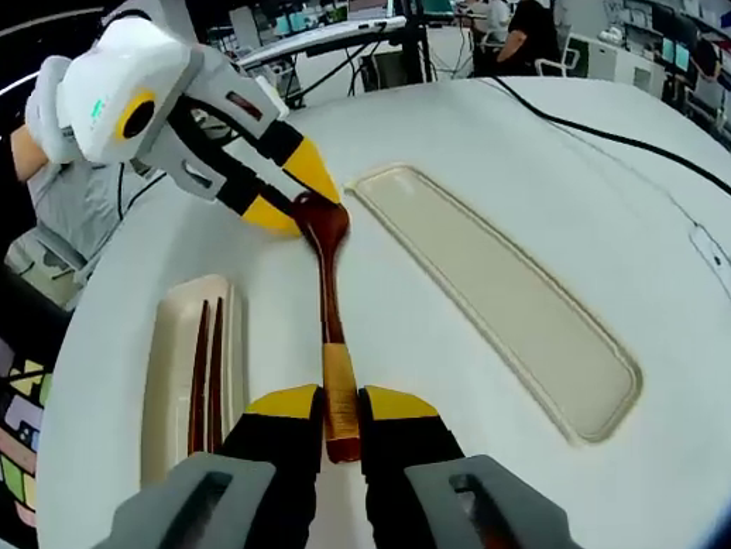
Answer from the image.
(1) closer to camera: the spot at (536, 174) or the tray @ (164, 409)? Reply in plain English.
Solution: The tray @ (164, 409) is nearer the lens.
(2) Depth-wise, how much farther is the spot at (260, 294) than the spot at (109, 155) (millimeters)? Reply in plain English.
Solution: I'd say 74 mm.
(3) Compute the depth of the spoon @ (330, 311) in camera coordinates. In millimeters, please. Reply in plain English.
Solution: Looks like 152 mm.
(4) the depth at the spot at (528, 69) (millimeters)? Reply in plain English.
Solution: It's about 1345 mm away.
